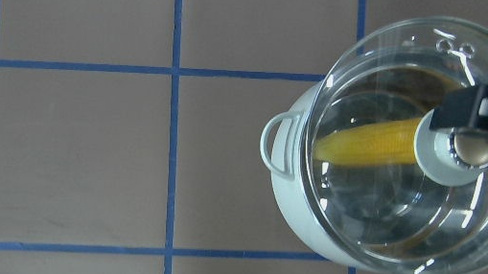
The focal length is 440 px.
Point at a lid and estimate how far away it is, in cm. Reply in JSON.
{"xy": [407, 216], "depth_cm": 53.2}
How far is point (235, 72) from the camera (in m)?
0.586
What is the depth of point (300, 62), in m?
0.588
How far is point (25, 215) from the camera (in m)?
0.571
